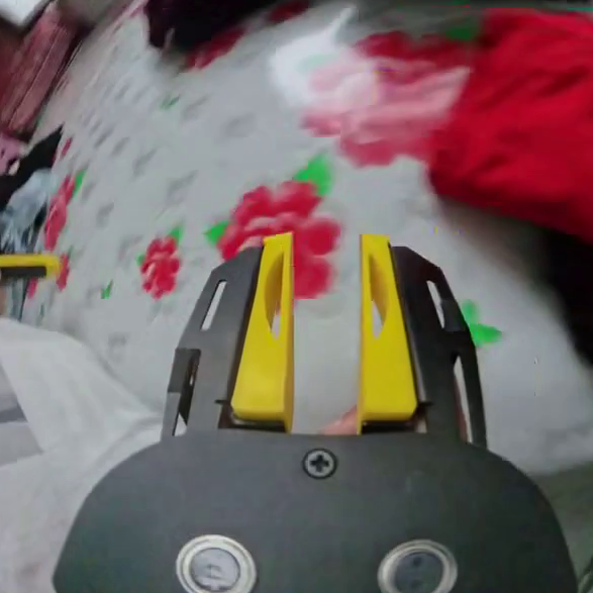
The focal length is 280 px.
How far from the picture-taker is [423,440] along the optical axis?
51 millimetres

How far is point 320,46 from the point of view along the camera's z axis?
31.4cm

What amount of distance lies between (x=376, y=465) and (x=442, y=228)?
0.246 meters

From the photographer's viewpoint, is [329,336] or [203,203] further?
[203,203]

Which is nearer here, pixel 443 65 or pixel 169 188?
pixel 443 65

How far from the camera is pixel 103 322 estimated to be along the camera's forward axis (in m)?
0.432

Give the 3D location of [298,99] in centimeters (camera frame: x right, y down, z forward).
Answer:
(0.2, -26.2, 31.9)

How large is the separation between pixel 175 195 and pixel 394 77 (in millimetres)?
353

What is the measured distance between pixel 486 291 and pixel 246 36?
581mm

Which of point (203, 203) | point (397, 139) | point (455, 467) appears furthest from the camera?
point (203, 203)

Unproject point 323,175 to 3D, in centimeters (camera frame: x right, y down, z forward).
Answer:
(3.1, -13.4, 29.4)

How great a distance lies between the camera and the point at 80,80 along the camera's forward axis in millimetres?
885

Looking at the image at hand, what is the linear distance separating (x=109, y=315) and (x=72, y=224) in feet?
1.075

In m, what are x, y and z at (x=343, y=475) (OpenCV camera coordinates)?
(0.009, 0.034, 0.049)

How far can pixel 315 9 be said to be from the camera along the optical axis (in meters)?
0.328

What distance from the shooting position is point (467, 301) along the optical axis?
0.743ft

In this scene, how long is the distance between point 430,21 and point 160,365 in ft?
2.027

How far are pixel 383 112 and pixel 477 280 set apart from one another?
0.698ft

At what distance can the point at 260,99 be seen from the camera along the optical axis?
1.136ft

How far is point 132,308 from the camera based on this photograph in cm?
40.1

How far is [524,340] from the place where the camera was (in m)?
0.201

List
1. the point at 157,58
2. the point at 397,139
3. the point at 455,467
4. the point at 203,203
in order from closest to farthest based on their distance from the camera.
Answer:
1. the point at 455,467
2. the point at 397,139
3. the point at 203,203
4. the point at 157,58

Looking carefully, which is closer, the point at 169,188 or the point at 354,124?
the point at 354,124
